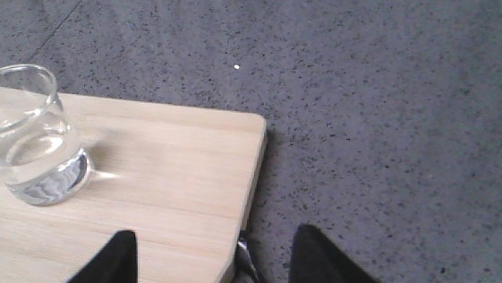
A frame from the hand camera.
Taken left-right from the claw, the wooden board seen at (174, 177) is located 0.9 inches to the left.
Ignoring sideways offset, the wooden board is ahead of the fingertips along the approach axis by 4.6 inches.
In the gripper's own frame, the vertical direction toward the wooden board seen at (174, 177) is down.
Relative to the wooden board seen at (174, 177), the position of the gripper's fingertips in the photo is lower.
